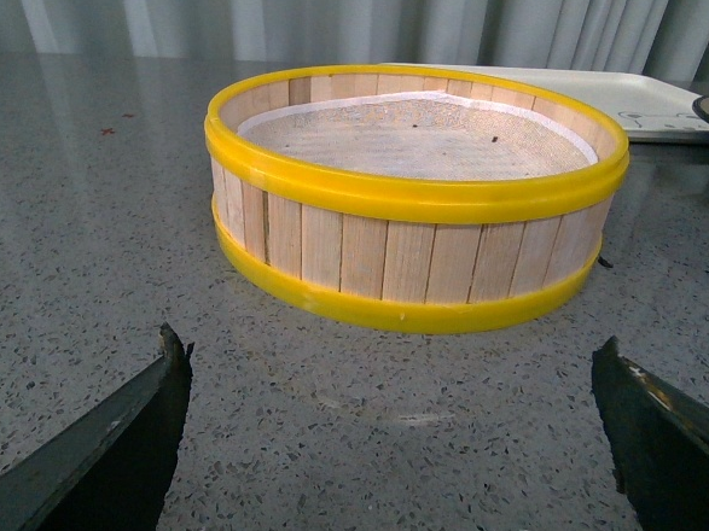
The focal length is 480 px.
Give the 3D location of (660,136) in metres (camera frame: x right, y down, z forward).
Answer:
(0.279, -0.118, 0.442)

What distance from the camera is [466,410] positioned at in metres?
0.169

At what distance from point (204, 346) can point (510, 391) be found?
0.117 meters

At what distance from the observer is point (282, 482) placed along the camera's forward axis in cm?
14.2

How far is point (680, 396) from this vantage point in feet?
0.276

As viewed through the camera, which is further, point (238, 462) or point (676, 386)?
point (676, 386)

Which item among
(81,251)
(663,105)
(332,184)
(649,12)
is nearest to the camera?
(332,184)

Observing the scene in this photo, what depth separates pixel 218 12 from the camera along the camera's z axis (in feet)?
2.223

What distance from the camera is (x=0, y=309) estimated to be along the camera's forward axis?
199mm

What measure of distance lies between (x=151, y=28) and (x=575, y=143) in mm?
613

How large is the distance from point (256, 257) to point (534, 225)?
117 millimetres

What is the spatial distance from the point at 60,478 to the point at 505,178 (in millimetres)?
261

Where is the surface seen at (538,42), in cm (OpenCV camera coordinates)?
(26.6, -32.3, 69.9)

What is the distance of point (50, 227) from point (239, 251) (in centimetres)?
12.0

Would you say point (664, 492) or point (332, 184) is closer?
point (664, 492)

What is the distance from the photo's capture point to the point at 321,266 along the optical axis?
0.195 meters

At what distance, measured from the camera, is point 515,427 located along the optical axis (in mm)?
163

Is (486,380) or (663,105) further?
(663,105)

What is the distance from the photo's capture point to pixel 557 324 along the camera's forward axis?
0.697ft

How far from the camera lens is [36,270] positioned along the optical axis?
0.224 m

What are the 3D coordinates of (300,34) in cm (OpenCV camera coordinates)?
(-8.0, -34.1, 70.5)

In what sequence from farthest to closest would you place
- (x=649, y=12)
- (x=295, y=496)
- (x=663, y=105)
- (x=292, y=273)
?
(x=649, y=12) > (x=663, y=105) > (x=292, y=273) > (x=295, y=496)

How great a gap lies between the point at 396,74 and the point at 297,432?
0.912ft
